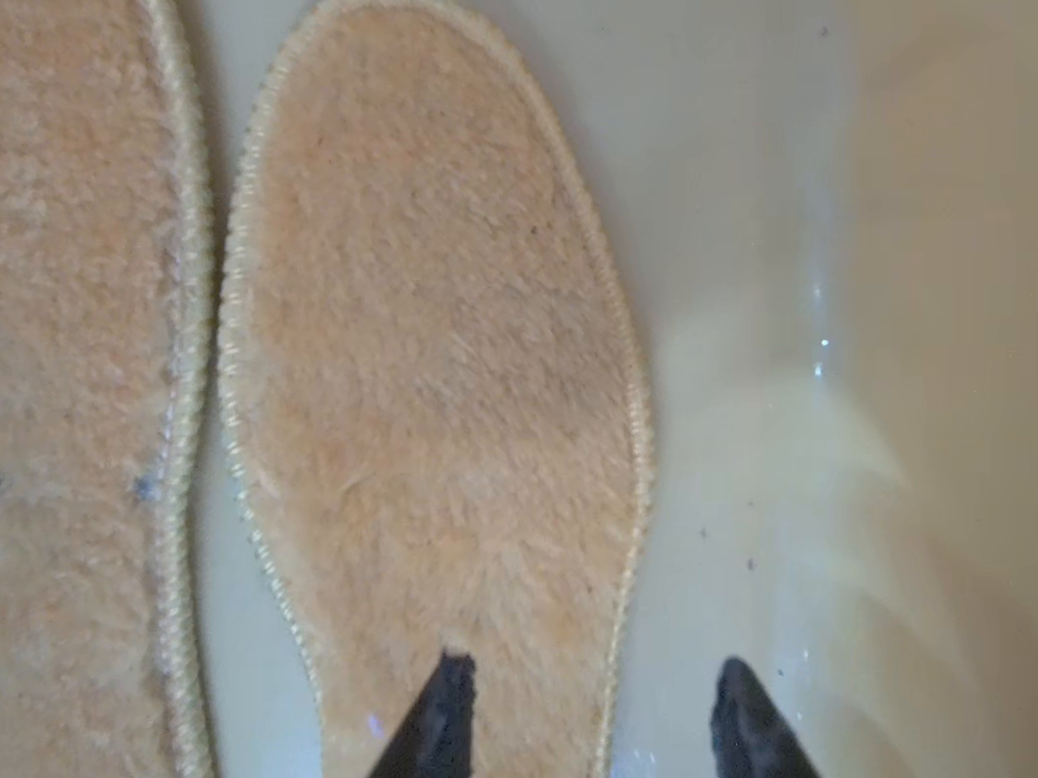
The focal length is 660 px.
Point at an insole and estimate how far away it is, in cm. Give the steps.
Position in the image: (434, 377)
Opposite edges: (242, 486), (646, 403)
Size in pixels = sqrt((646 - 242)**2 + (486 - 403)**2) = 412 px
Actual size ~ 8.3 cm
Distance = focal length * actual size / size in pixels = 660 * 8.3 / 412 = 13.3 cm
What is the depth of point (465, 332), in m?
0.129
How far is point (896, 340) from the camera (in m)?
0.115
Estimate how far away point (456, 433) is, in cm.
13.1
